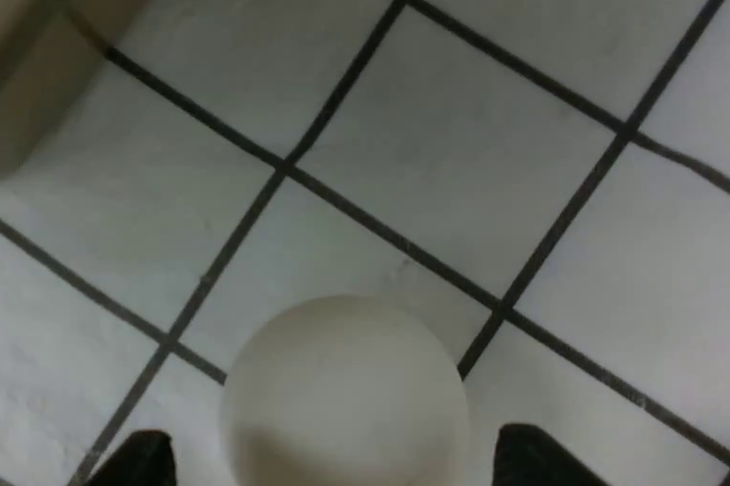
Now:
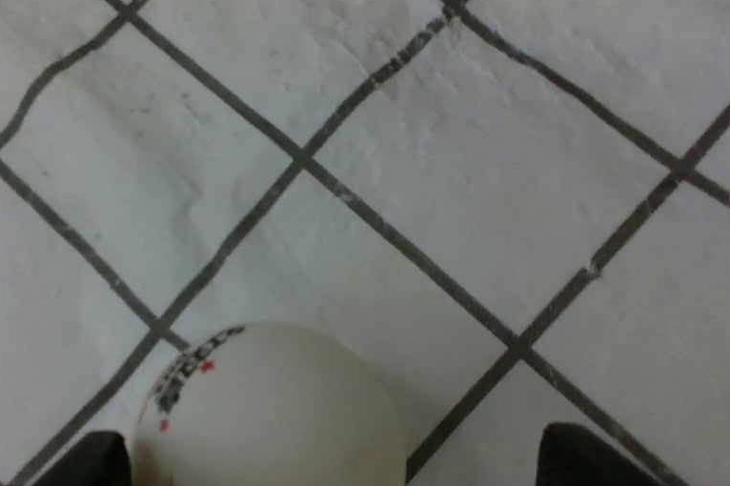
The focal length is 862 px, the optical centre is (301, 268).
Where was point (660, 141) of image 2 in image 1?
out of view
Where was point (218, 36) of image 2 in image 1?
out of view
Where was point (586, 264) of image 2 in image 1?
out of view
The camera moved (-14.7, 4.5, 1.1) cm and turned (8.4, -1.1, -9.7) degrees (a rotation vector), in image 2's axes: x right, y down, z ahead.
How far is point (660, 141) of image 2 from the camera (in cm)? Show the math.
Same point in image 1: out of view, so can't triangulate
Depth ~ 14.6 cm
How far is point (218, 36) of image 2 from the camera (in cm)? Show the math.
Same point in image 1: out of view, so can't triangulate
Depth ~ 16.1 cm
